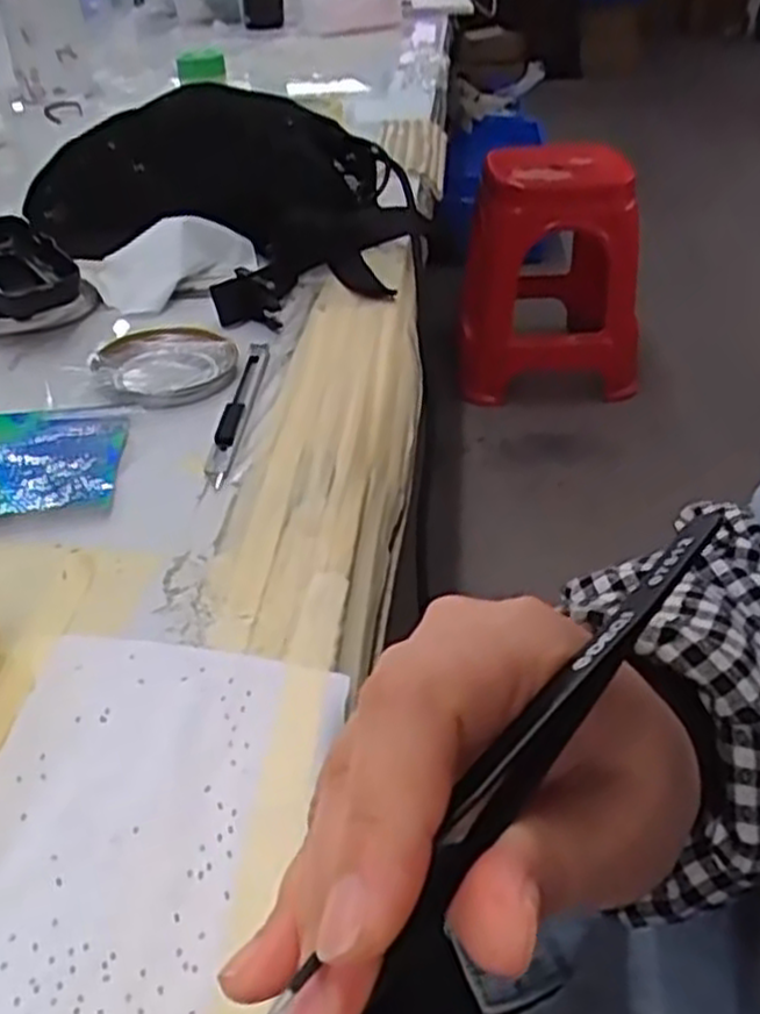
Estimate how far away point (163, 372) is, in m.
0.48
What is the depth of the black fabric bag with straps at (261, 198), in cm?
63.2
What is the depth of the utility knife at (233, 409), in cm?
45.1
